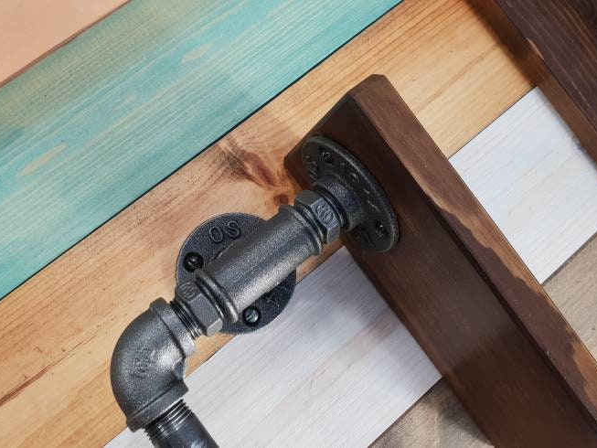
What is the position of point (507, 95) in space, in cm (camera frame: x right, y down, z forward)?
(22, -13, 80)

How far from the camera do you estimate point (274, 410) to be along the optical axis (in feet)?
2.29

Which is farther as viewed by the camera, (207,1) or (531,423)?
(207,1)

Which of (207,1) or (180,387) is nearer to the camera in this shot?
(180,387)

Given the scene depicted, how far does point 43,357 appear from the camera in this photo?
67cm

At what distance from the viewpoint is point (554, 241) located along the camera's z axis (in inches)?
30.5

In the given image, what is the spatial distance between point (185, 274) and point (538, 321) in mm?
313

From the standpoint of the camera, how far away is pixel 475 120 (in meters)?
0.78

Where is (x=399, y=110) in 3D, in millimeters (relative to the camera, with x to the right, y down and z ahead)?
(75, -85, 575)

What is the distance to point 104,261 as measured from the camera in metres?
0.70

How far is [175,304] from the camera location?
0.60 meters

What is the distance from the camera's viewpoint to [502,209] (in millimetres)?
771

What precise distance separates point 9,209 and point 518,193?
1.64 feet

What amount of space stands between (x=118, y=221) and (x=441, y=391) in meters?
0.35

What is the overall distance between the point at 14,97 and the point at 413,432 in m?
0.50

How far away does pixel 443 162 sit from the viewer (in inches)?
22.7

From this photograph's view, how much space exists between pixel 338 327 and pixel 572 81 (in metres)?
0.34

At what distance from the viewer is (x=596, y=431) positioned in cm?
55

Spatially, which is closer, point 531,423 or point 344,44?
point 531,423

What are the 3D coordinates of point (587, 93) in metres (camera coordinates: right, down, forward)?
(0.29, -0.13, 0.78)

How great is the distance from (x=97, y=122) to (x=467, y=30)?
0.39 metres
